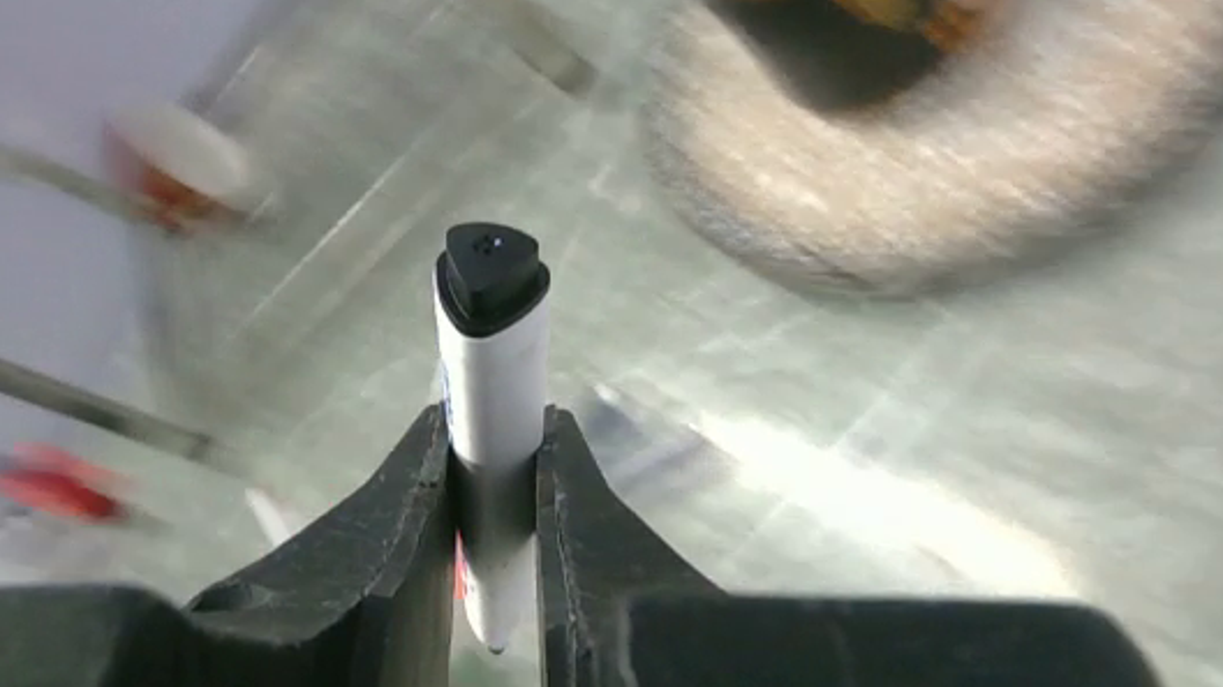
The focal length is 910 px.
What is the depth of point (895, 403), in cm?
36.1
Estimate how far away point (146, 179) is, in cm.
68.1
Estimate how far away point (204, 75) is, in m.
0.805
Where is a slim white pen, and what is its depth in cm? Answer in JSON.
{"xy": [491, 274], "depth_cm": 10.7}
